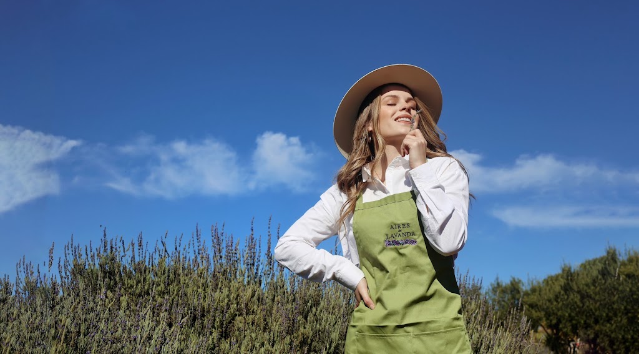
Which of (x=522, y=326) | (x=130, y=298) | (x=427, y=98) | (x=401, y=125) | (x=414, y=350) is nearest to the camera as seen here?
(x=414, y=350)

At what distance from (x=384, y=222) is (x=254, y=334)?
63.7 inches

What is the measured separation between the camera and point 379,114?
116 inches

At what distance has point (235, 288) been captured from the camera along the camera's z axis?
396 centimetres

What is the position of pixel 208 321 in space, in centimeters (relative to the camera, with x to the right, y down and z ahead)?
(-85, 110, 368)

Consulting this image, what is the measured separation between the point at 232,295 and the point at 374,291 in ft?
5.83

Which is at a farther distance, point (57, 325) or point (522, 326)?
point (522, 326)

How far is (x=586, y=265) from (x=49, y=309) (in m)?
9.09

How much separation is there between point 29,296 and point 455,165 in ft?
10.6

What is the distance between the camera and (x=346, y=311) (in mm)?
4184

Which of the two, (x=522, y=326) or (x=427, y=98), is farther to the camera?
(x=522, y=326)

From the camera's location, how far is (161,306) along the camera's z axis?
12.6 feet

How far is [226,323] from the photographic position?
3729 mm

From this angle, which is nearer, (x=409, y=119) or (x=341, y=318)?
(x=409, y=119)

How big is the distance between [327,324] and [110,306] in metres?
1.63

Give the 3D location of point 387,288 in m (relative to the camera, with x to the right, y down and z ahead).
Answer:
(0.32, 0.53, 2.29)

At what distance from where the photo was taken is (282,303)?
4.02 meters

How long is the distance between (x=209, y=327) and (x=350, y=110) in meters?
1.89

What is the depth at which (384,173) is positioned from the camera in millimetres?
2760

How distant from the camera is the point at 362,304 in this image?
2383 mm

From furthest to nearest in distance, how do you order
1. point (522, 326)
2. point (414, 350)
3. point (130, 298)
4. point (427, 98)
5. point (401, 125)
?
point (522, 326)
point (130, 298)
point (427, 98)
point (401, 125)
point (414, 350)

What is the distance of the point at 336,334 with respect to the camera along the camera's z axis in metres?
3.75

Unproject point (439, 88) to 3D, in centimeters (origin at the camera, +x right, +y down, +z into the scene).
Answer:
(79, -58, 317)
